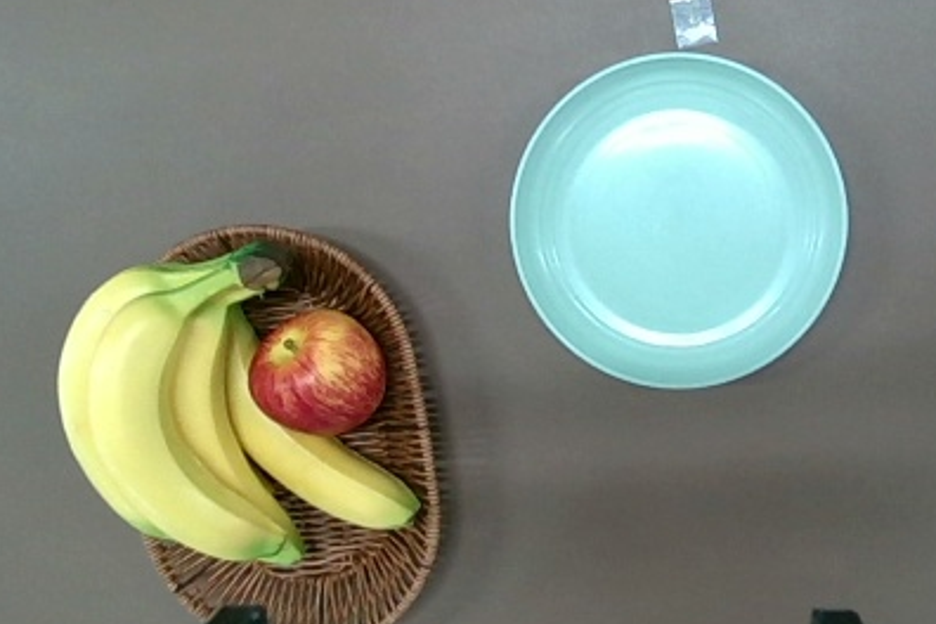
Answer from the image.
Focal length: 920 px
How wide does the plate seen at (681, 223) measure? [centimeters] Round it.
It's about 20 centimeters across.

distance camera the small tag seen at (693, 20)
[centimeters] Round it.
It's about 54 centimeters away.

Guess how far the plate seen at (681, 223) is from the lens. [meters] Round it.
Its depth is about 0.55 meters.

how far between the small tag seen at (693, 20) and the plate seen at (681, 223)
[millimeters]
My estimate is 121 millimeters.

